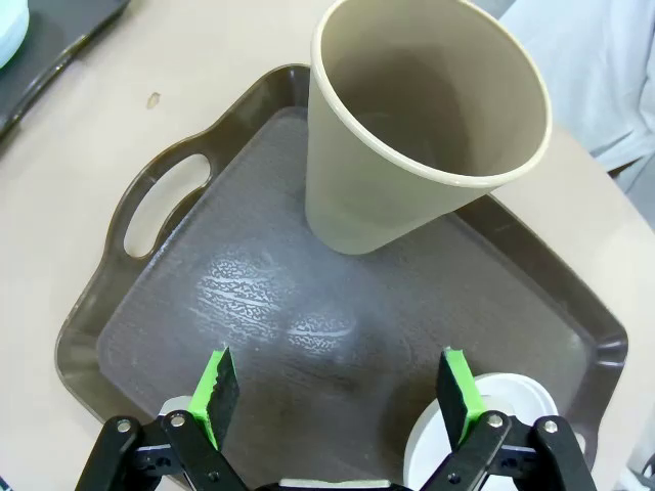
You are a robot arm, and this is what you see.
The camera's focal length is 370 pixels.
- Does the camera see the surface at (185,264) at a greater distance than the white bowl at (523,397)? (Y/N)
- Y
